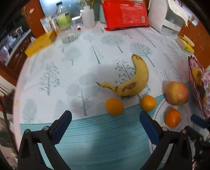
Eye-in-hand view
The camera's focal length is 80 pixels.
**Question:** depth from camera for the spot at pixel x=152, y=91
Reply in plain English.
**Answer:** Looking through the camera, the spot at pixel x=152, y=91 is about 18.1 centimetres away.

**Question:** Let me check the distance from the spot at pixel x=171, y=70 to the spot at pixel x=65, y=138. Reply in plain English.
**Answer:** The estimated distance from the spot at pixel x=65, y=138 to the spot at pixel x=171, y=70 is 37.7 centimetres.

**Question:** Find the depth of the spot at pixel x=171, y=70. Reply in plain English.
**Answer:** The distance between the lens and the spot at pixel x=171, y=70 is 20.8 centimetres.

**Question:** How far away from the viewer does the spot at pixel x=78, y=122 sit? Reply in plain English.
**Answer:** From where the picture was taken, the spot at pixel x=78, y=122 is about 15.8 centimetres away.

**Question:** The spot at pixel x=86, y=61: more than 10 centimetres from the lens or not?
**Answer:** Yes.

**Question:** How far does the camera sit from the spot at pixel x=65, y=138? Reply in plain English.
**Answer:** The image puts the spot at pixel x=65, y=138 at a depth of 14.2 centimetres.

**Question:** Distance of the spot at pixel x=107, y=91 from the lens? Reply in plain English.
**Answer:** The estimated depth of the spot at pixel x=107, y=91 from the camera is 18.5 centimetres.

